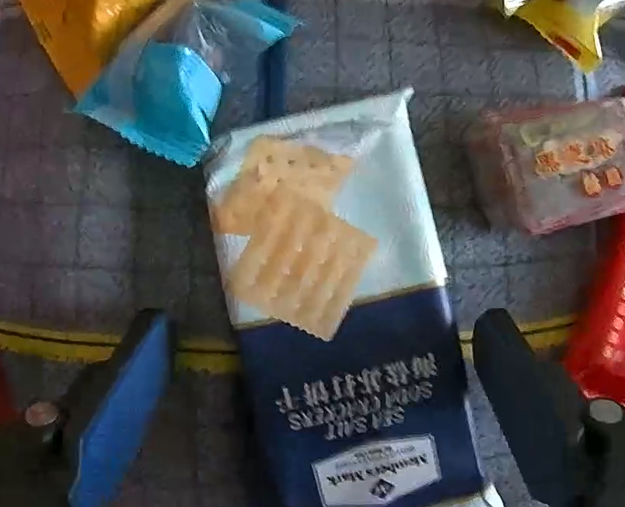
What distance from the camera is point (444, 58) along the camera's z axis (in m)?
0.132

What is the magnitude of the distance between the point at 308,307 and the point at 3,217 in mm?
96

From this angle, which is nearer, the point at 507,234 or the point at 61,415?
the point at 61,415

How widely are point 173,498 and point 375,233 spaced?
3.64 inches

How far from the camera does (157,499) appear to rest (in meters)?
0.119

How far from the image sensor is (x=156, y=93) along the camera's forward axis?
10.7 cm

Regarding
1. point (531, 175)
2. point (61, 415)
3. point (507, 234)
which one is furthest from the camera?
point (507, 234)

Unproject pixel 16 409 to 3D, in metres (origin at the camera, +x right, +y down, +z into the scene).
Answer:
(-0.089, 0.050, 0.121)

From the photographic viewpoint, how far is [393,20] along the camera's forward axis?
0.433 feet

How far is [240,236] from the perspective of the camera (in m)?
0.112

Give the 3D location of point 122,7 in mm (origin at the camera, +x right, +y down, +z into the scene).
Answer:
(-53, -66, 111)

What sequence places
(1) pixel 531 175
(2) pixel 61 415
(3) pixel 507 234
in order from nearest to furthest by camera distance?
1. (2) pixel 61 415
2. (1) pixel 531 175
3. (3) pixel 507 234

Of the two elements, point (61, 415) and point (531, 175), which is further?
point (531, 175)

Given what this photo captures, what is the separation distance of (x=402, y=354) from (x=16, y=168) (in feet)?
0.399

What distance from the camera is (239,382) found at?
123 mm

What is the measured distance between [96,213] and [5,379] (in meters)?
0.060

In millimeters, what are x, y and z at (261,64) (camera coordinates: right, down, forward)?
(-15, -54, 129)

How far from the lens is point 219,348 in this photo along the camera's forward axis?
124 mm

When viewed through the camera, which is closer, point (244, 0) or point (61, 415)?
point (61, 415)

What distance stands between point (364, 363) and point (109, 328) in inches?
2.70

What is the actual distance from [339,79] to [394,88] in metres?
0.016

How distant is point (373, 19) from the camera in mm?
132

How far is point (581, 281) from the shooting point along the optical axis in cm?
13.1
